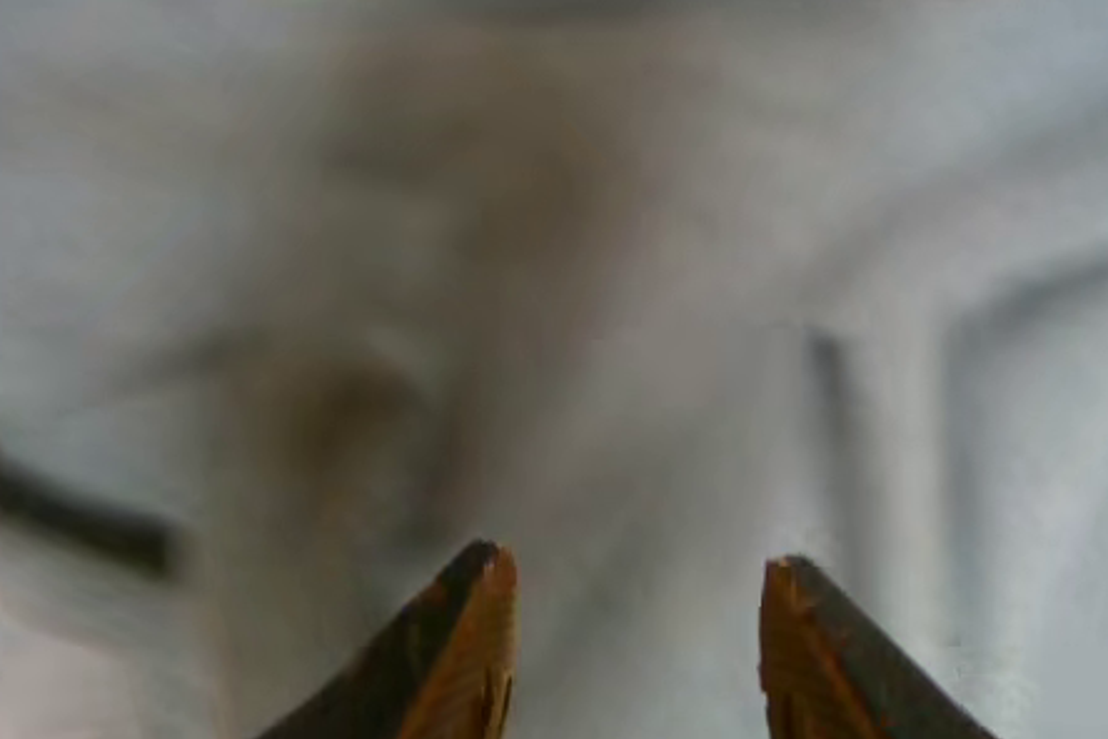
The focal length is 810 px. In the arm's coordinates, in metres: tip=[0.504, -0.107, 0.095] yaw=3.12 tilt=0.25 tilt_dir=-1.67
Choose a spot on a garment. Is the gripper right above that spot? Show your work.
Garment: at (532, 136)
Going straight down, the gripper lands at: (631, 357)
Offset right in the picture ≈ -0.022 m
Offset up in the picture ≈ 0.051 m
Picture right, in the arm's axes = (cos(yaw), sin(yaw)) = (cos(3.12), sin(3.12)) = (-1.000, 0.022)
Picture up, in the arm's axes = (-sin(yaw), cos(yaw)) = (-0.022, -1.000)
Move = offset right · picture right + offset up · picture up = -0.022 · (-1.000, 0.022) + 0.051 · (-0.022, -1.000) = (0.021, -0.051) m
New position = tip + move = (0.504, -0.107) + (0.021, -0.051) = (0.525, -0.158) m
Distance to move = √(0.021² + (-0.051)²) = 0.055 m
Lined up (within 0.02 m)? 0.055 ≥ 0.02, so no
